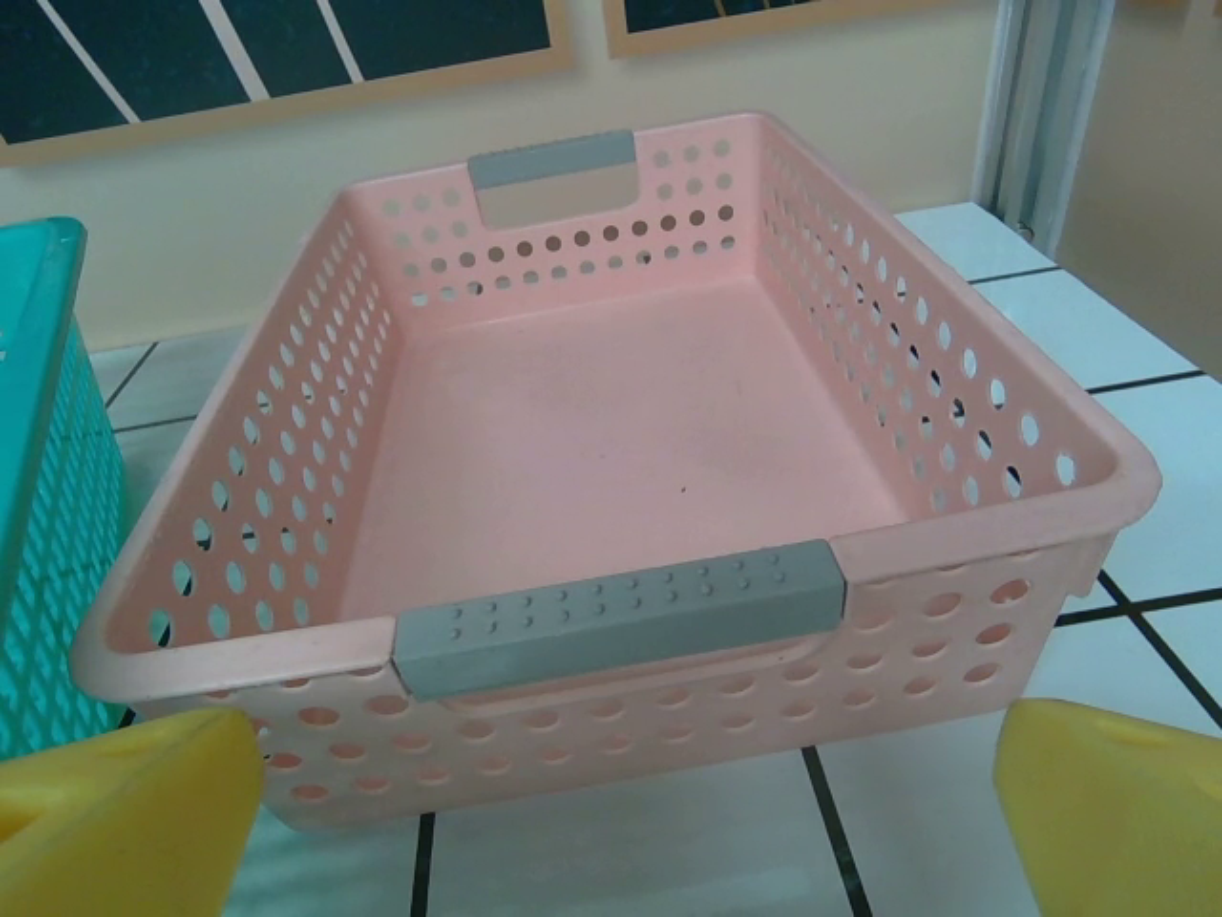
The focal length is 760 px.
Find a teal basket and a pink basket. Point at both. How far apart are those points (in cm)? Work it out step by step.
Teal basket: pixel (41, 705), depth ≈ 18.4 cm
Pink basket: pixel (478, 428), depth ≈ 32.2 cm
Difference across the image ≈ 11.2 cm
Depth difference = 32.2 − 18.4 = 13.8 cm
Straight-line distance = √(difference across the image² + depth difference²) = √(11.2² + 13.8²) = 17.8 cm
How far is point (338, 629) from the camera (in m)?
0.136
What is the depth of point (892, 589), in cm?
14.0
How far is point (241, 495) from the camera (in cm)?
20.8
